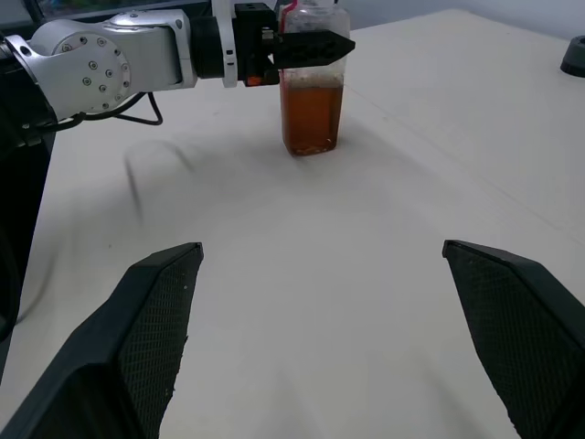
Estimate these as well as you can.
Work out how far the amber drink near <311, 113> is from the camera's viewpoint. Roughly 13.9 inches from the viewpoint.
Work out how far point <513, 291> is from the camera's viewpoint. Roughly 2.9 inches from the viewpoint.
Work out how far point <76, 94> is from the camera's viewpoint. Roughly 10.4 inches from the viewpoint.
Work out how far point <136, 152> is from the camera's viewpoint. Roughly 15.9 inches from the viewpoint.
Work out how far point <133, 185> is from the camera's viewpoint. Roughly 14.1 inches from the viewpoint.
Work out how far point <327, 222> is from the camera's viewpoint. Roughly 11.6 inches from the viewpoint.
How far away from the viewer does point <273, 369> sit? The camera is 8.1 inches from point <273, 369>.
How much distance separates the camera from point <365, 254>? It's 10.4 inches away.
